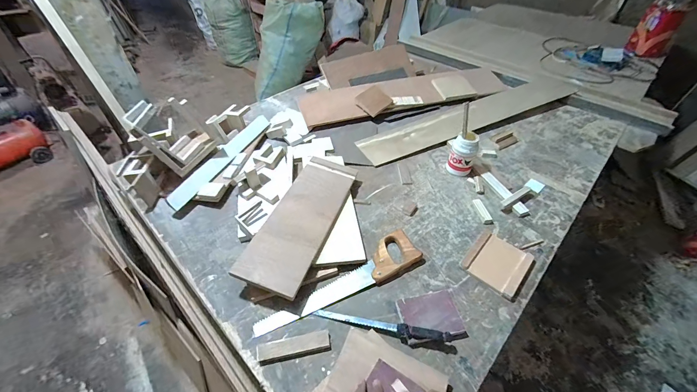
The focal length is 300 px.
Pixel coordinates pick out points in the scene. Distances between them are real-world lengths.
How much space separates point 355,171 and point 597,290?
1.50m

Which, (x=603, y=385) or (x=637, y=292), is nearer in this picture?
(x=603, y=385)

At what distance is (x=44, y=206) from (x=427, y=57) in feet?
8.35

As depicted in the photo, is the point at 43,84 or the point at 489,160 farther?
the point at 43,84

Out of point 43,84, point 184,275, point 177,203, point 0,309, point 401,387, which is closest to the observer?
point 401,387

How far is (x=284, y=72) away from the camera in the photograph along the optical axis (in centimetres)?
260.5

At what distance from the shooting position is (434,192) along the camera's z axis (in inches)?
36.63

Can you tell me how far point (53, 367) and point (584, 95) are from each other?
8.643ft

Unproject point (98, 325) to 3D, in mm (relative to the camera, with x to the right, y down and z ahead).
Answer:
(-1208, 627, 1433)

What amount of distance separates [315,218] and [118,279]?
144.9 cm

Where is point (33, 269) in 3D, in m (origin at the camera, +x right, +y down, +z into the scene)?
(-1.654, 0.385, 1.560)

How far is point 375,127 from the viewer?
116.2 cm

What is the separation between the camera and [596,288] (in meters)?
1.54

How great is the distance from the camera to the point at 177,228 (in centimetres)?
82.0

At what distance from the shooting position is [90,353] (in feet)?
4.47

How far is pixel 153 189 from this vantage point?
864 millimetres

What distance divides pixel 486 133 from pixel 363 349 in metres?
0.91

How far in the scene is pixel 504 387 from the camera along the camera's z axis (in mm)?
1274

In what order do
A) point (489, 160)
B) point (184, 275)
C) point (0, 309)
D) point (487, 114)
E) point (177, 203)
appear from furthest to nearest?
1. point (0, 309)
2. point (487, 114)
3. point (489, 160)
4. point (177, 203)
5. point (184, 275)

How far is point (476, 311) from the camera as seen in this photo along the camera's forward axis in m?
0.67

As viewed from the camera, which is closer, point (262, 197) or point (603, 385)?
point (262, 197)

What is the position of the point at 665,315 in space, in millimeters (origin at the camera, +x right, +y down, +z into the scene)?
(1556, 587, 1455)

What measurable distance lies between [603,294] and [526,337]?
51.9 centimetres
